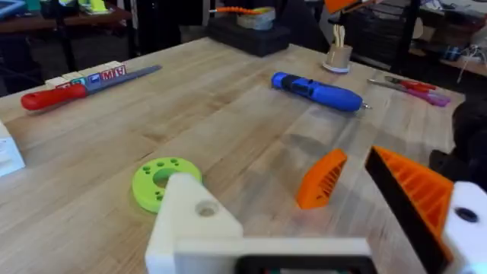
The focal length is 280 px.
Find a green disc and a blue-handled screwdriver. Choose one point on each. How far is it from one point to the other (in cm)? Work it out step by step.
Green disc: pixel (153, 173), depth ≈ 36.7 cm
Blue-handled screwdriver: pixel (333, 96), depth ≈ 59.2 cm
Offset across the image ≈ 34.3 cm
Depth offset = 59.2 - 36.7 = 22.5 cm
Total distance = √(offset across the image² + depth offset²) = √(34.3² + 22.5²) = 41.0 cm
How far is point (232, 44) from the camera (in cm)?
86.8
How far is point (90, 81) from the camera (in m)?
0.56
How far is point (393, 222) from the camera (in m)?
0.37
